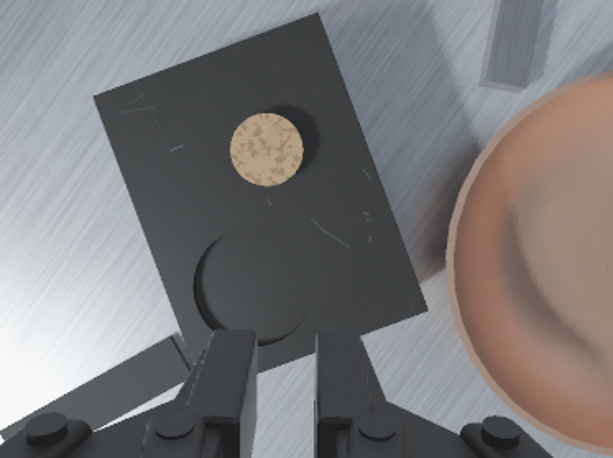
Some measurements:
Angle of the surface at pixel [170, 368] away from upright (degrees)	90
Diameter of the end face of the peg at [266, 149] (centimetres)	2.6
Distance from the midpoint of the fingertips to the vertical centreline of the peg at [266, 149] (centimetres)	5.1
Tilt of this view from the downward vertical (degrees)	4
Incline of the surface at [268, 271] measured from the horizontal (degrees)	0
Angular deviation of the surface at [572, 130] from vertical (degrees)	47
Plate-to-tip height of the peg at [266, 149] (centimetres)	0.6
